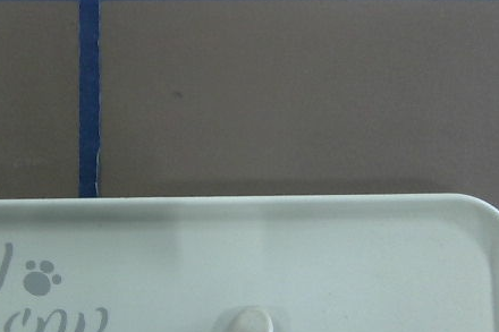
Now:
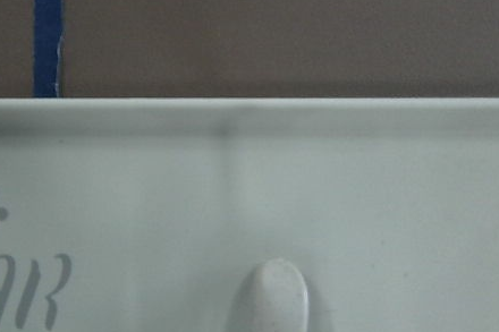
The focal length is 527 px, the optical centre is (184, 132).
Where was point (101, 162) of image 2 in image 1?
[128, 240]
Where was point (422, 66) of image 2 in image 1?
[354, 168]
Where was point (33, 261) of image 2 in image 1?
[80, 313]
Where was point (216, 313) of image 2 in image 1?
out of view
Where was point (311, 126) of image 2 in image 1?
[277, 213]
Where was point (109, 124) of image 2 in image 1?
[134, 213]
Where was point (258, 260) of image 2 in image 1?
[241, 309]
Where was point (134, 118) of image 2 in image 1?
[152, 209]
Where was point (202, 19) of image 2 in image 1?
[200, 136]
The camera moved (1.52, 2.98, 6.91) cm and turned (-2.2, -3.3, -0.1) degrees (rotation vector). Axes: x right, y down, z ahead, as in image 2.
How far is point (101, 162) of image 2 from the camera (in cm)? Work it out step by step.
Match in image 1: (128, 240)
Lens distortion: small
Without the rotation = (128, 240) rotated by (2.2, 3.3, 0.1) degrees = (159, 219)
Disparity in x = 159 − 101 = 58 px
Pixels from centre = 159 − 184 = -25 px
Depth = (focal length × move right − pixels from centre × move ahead) / disparity = (527 × 1.52 − (-25) × 6.91) / 58 = (801.04 − (-172.75)) / 58 = 973.79 / 58 = 16.8 cm
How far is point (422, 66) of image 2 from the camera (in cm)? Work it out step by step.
Match in image 1: (354, 168)
Lens distortion: small
Without the rotation = (354, 168) rotated by (2.2, 3.3, 0.1) degrees = (388, 149)
Disparity in y = 149 − 66 = 83 px
Pixels from centre = 149 − 132 = 17 px
Depth = (focal length × move down − pixels from centre × move ahead) / disparity = (527 × 2.98 − 17 × 6.91) / 83 = (1570.46 − 117.47) / 83 = 1452.99 / 83 = 17.5 cm
